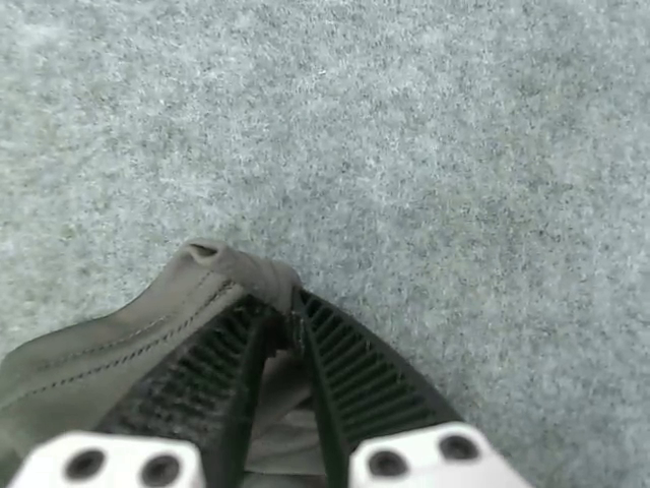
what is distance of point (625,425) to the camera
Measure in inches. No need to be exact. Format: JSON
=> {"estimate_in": 6}
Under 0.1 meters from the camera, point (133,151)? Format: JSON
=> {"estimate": false}
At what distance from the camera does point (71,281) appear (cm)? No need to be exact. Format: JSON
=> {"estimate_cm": 15}
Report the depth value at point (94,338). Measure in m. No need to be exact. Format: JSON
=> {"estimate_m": 0.14}
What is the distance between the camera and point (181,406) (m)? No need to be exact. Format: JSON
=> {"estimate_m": 0.09}
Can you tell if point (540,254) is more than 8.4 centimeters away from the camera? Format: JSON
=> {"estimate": true}
